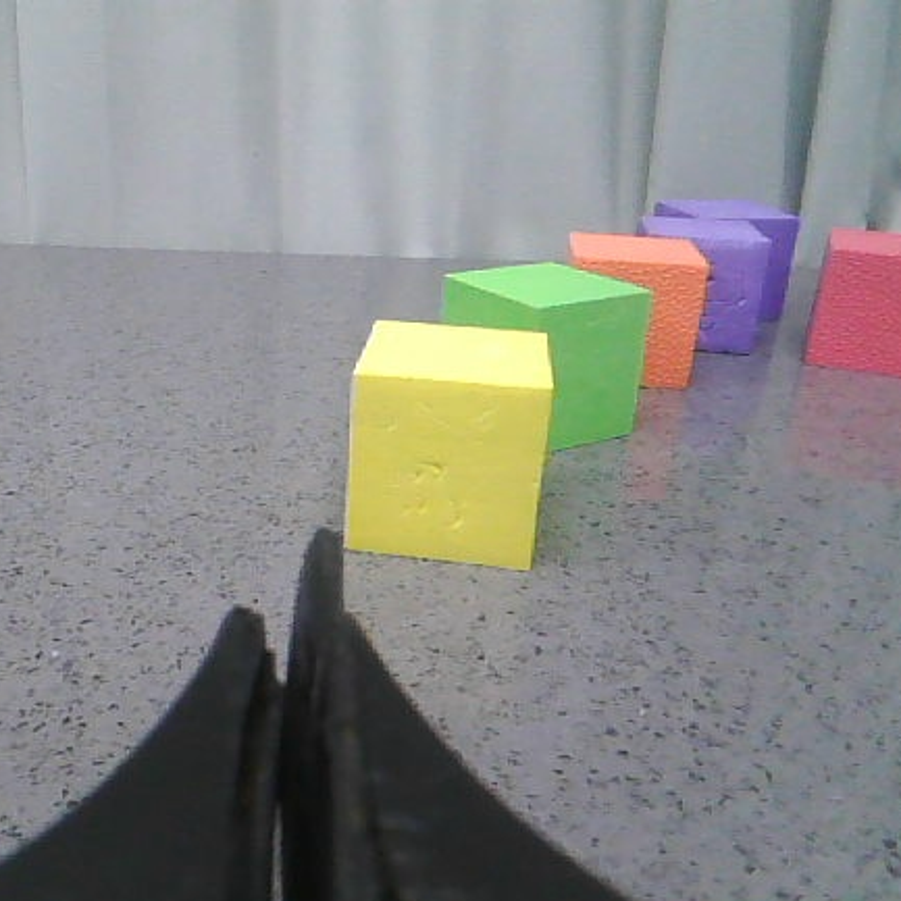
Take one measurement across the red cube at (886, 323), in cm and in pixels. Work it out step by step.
True size ≈ 7.4 cm
Edge pixels: (879, 373), (899, 233)
Apparent size = sqrt((899 - 879)^2 + (373 - 233)^2) = 141 px
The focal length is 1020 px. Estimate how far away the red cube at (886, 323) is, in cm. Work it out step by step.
Distance = focal length * true size / apparent size = 1020 * 7.4 / 141 = 53.5 cm
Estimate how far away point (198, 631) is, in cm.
28.8
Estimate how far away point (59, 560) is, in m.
0.32
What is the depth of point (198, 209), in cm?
74.9
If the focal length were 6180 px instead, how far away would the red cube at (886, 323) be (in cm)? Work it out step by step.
Distance = focal length * true size / apparent size = 6180 * 7.4 / 141 = 324.3 cm
